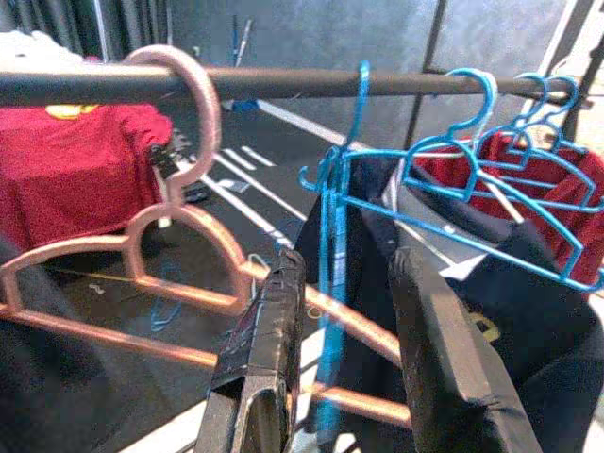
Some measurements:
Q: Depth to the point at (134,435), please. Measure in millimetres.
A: 847 millimetres
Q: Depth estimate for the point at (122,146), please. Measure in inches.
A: 44.5 inches
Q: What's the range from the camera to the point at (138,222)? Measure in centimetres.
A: 28.2 centimetres
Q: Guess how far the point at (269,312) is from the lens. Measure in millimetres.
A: 76 millimetres
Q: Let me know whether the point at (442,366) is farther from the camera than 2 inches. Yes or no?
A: yes
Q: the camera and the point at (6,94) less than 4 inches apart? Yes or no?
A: no
